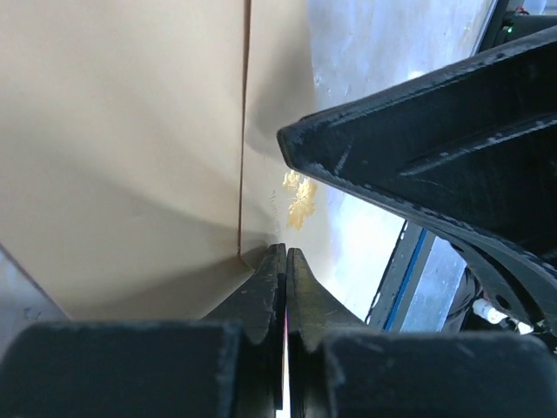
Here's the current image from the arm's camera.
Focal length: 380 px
What distance separates the point at column 129, row 124 from the point at column 405, row 197? In cm, please. Round it. Answer in a sentence.
Going straight from the point at column 129, row 124 to the point at column 405, row 197 covers 8 cm.

depth of the point at column 352, row 21
In cm, please. Round it. Answer in a sentence.
In camera coordinates, the point at column 352, row 21 has a depth of 16 cm.

Estimate how far the point at column 175, row 31 lies from the point at column 433, row 82 in the physical scene. In cm, please. Round it. Answer in a sentence.
Going straight from the point at column 433, row 82 to the point at column 175, row 31 covers 7 cm.

Please report the distance between the lens and the point at column 379, row 319. In cm, please. Round it. Answer in a sentence.
In camera coordinates, the point at column 379, row 319 has a depth of 34 cm.

